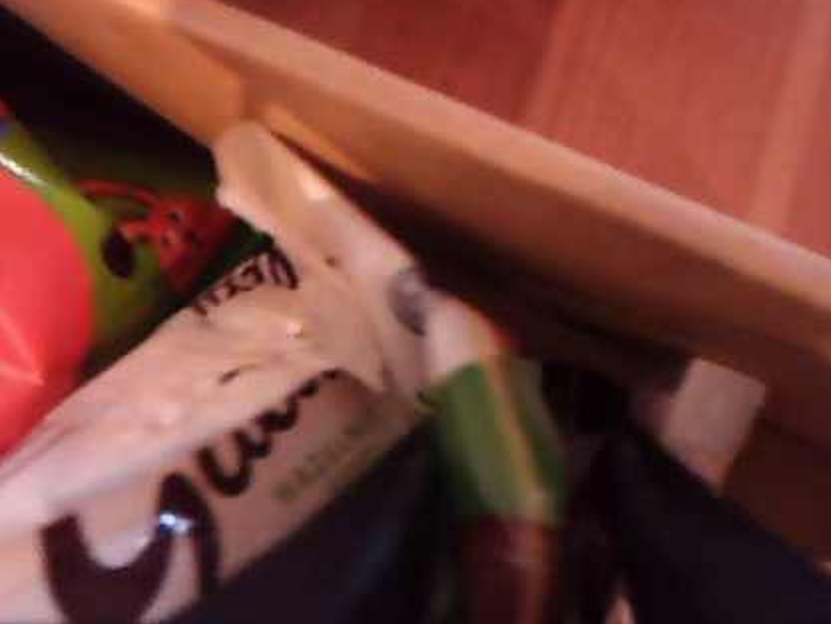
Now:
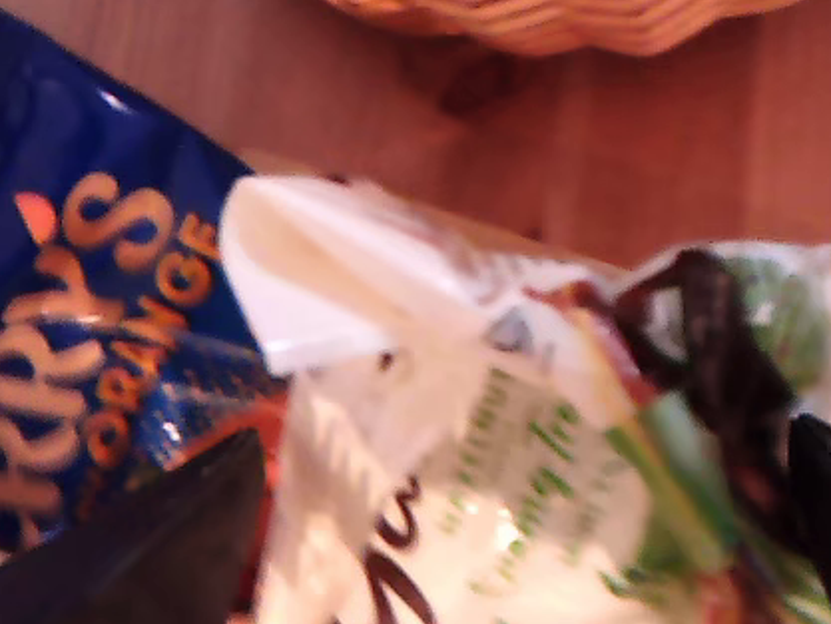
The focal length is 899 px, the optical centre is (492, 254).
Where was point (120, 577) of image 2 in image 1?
on the gripper
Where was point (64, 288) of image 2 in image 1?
out of view
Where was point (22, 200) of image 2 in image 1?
out of view
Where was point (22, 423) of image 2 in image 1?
out of view
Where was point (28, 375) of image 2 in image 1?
out of view
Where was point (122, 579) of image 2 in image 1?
on the gripper
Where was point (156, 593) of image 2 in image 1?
on the gripper
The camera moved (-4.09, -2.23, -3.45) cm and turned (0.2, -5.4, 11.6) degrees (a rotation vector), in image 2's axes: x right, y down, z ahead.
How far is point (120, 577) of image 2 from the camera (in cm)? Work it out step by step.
Same point in image 1: it moves with the camera, so can't triangulate
Depth ≈ 9.3 cm
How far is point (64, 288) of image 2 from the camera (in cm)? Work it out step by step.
Same point in image 1: out of view, so can't triangulate
Depth ≈ 14.1 cm
